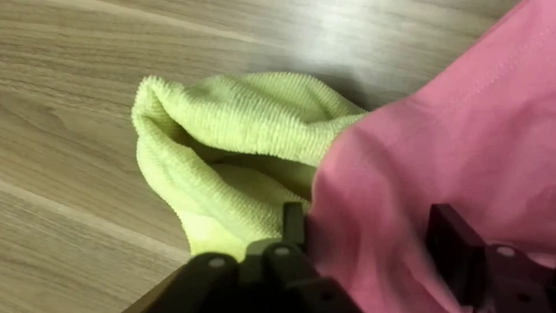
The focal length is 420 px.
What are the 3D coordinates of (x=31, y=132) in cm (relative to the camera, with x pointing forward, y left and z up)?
(34.2, 19.5, 1.9)

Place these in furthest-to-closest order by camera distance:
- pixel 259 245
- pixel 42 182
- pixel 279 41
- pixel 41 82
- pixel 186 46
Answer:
pixel 42 182
pixel 41 82
pixel 186 46
pixel 279 41
pixel 259 245

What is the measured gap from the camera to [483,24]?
203 mm

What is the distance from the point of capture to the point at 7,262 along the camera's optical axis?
39.5 centimetres

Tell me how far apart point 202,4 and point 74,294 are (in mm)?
275

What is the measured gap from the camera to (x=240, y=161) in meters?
0.213

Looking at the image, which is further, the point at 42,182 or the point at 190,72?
the point at 42,182

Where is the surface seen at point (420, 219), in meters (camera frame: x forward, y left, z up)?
(0.165, -0.057, -0.025)

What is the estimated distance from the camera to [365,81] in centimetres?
23.2

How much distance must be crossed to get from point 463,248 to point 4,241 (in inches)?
15.91

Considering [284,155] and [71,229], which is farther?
[71,229]

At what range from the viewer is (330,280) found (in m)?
0.101

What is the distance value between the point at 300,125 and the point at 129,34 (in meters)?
0.169

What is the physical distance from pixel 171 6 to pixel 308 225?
0.601ft

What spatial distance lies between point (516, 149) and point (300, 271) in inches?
4.47

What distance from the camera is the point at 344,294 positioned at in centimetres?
9.6

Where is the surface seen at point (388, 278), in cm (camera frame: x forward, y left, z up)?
(15.1, -4.0, -4.4)

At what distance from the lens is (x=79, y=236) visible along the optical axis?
1.150ft

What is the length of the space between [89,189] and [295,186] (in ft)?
0.642

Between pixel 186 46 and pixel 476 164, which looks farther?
pixel 186 46

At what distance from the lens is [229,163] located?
0.689ft

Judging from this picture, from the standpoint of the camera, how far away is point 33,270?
38.5 centimetres

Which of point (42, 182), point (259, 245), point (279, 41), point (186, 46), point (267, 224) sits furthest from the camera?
point (42, 182)
